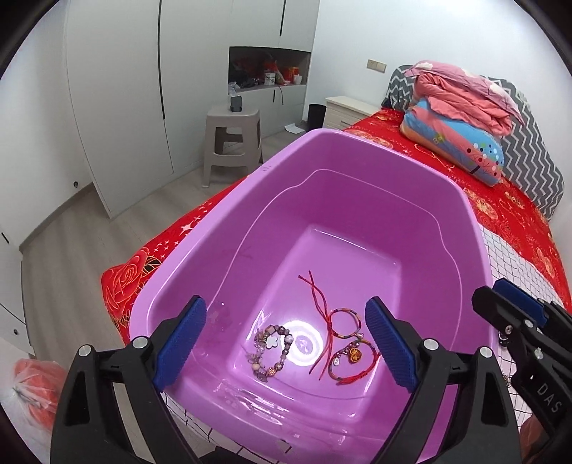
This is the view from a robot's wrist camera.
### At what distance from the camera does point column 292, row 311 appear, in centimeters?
approx. 30.1 cm

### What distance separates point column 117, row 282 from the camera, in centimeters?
approx. 31.3 cm

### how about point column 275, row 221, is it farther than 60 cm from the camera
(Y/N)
N

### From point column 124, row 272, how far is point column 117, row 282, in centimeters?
approx. 2.5 cm

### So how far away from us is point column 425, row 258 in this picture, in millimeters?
approx. 293 mm

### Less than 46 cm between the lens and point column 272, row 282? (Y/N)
Y

